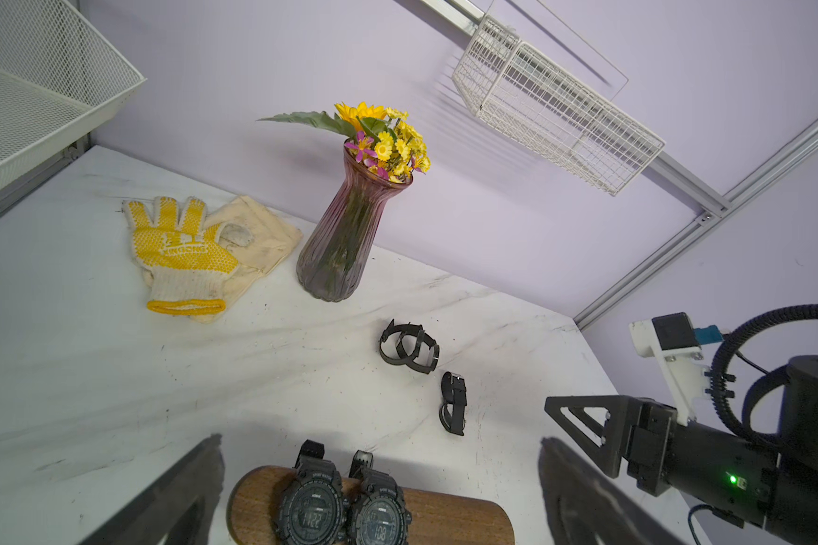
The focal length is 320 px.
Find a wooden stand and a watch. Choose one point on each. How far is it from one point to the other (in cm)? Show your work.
Wooden stand: at (459, 528), depth: about 28.1 cm
Watch: at (309, 522), depth: about 22.3 cm
Difference in the image plane: about 12.9 cm
Depth difference = 28.1 - 22.3 = 5.8 cm
Total distance = sqrt(difference in the image plane^2 + depth difference^2) = sqrt(12.9^2 + 5.8^2) = 14.1 cm
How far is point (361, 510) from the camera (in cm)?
23.7
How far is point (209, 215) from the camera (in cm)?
50.0
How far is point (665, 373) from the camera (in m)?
0.290
